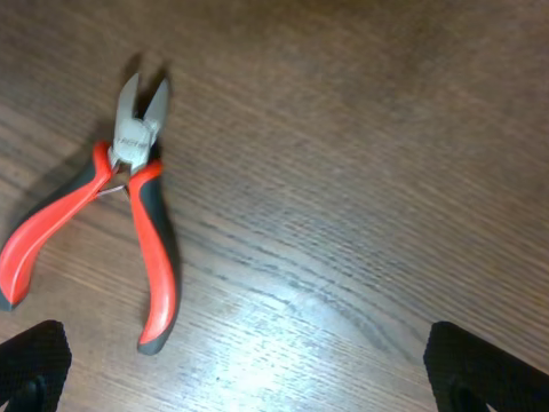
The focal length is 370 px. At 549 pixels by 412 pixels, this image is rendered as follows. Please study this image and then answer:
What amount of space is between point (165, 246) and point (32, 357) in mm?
65

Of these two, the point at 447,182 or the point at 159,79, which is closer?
the point at 159,79

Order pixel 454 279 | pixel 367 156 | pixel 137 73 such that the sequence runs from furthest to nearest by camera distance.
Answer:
pixel 454 279 > pixel 367 156 > pixel 137 73

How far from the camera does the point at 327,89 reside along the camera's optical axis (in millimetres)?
132

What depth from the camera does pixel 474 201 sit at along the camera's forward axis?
0.151 m

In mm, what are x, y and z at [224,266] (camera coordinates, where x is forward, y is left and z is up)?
(152, 21, -25)

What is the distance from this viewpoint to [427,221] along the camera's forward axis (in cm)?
15.2

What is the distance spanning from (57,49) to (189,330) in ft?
0.400

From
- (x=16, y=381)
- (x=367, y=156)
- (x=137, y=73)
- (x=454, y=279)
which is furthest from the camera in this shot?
(x=454, y=279)

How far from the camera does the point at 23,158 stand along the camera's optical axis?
0.131m

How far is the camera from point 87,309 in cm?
15.5

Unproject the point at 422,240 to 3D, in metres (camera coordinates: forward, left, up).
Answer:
(0.154, -0.059, -0.014)

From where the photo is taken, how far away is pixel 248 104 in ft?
0.431

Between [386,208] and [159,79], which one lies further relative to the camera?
[386,208]

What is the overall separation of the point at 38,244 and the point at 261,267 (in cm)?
8.7

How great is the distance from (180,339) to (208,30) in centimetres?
12.7

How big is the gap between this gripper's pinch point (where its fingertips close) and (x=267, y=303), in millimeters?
66

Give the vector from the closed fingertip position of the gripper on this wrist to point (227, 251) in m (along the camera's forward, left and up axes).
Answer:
(0.055, 0.012, 0.016)

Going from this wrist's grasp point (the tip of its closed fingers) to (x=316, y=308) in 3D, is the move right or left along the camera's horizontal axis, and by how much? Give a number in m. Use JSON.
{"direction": "right", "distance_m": 0.026}

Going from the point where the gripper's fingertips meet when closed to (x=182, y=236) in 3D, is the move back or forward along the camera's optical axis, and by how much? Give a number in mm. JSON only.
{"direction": "forward", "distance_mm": 52}

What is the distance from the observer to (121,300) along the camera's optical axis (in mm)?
155

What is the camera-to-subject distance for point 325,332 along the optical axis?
0.167m

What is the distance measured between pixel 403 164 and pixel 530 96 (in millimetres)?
49

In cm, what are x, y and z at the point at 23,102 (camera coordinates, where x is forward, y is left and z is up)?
(12.5, 9.0, 3.7)

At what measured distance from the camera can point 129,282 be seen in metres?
0.152

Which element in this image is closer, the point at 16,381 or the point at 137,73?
the point at 16,381

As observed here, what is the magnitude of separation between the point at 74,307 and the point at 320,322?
108 millimetres
